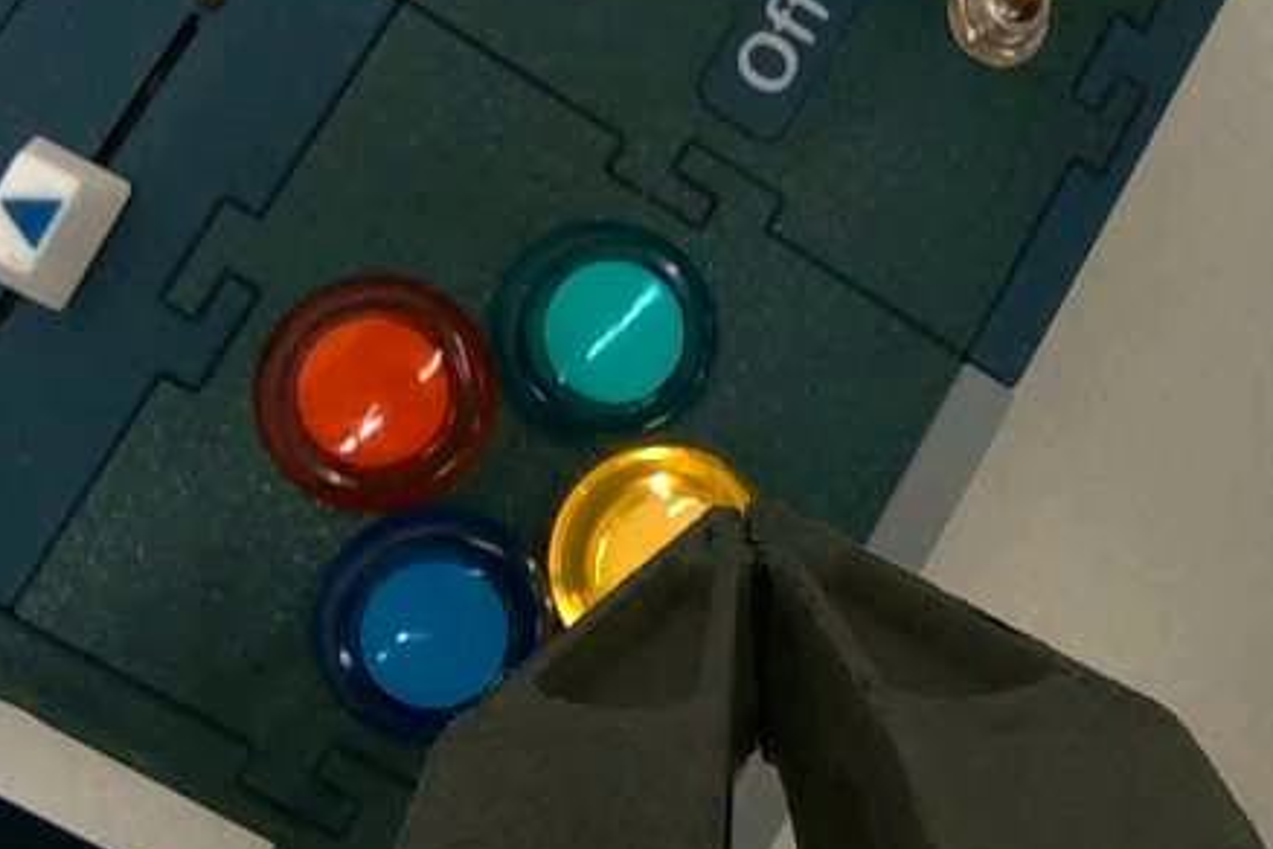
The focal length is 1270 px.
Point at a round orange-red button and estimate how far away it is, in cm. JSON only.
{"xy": [370, 391], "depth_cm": 16.9}
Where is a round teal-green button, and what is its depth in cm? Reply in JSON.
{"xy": [605, 332], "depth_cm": 17.5}
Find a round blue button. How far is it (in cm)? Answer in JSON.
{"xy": [431, 626], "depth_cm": 16.9}
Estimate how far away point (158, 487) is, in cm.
17.1
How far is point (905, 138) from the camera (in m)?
0.193
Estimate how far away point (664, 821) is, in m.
0.073
